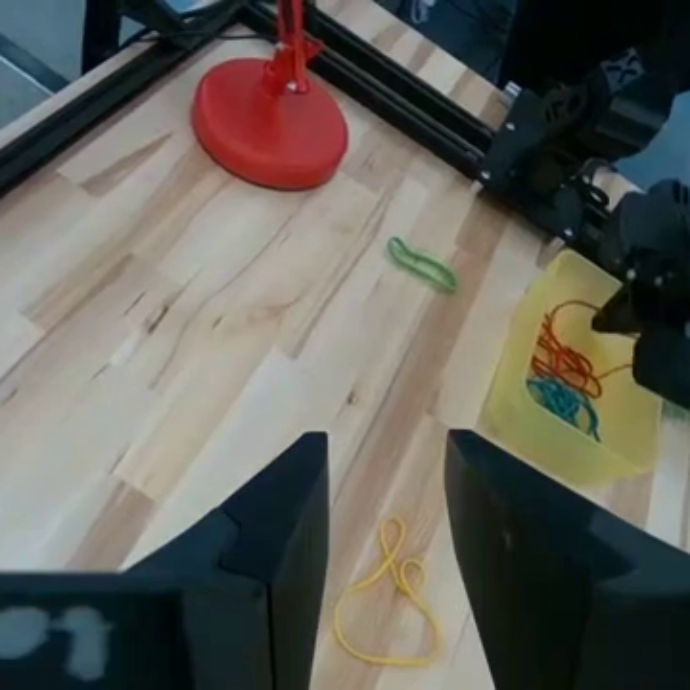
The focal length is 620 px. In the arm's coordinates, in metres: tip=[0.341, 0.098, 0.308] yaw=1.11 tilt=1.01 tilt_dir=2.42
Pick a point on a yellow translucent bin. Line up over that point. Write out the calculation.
Yellow translucent bin: pixel (528, 430)
Going straight down, the gripper lands at: (147, 678)
Error right in the picture ≈ 0.263 m
Error up in the picture ≈ 0.186 m
Picture right, in the arm's axes = (cos(yaw), sin(yaw)) = (cos(1.11), sin(1.11)) = (0.445, 0.896)
Picture up, in the arm's axes = (-sin(yaw), cos(yaw)) = (-0.896, 0.445)
Move = error right × picture right + error up × picture up = 0.263 × (0.445, 0.896) + 0.186 × (-0.896, 0.445) = (-0.050, 0.318) m
Goal = tip + move = (0.341, 0.098) + (-0.050, 0.318) = (0.291, 0.416) m
Length of the move = √((-0.050)² + 0.318²) = 0.322 m
Lined up before moving (within 0.02 m)? 0.322 ≥ 0.02, so no
